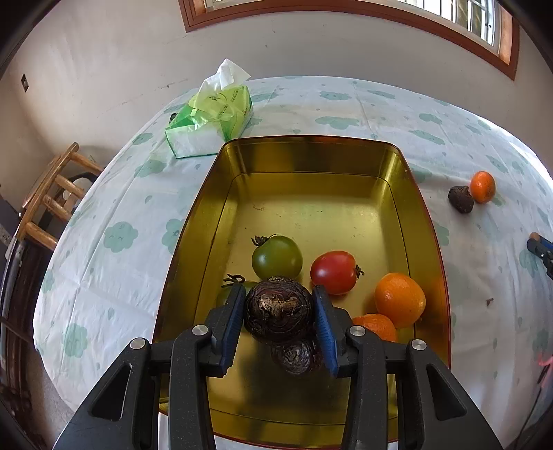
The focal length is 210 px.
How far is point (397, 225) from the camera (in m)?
0.182
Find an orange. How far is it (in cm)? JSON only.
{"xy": [400, 299], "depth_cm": 11.7}
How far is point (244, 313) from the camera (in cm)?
10.6
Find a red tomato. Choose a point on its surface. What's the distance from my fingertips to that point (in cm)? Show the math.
Where the fingertips would meet: at (277, 289), depth ≈ 13.1 cm
Red tomato: at (335, 269), depth ≈ 13.9 cm
Ahead = object depth - fingertip depth = 13.9 - 13.1 = 0.8 cm
Right of the fingertips ≈ 3.9 cm
Down from the fingertips ≈ -1.1 cm
Total distance = √(ahead² + right² + down²) = √(0.8² + 3.9² + (-1.1)²) = 4.1 cm
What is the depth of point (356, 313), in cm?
14.5
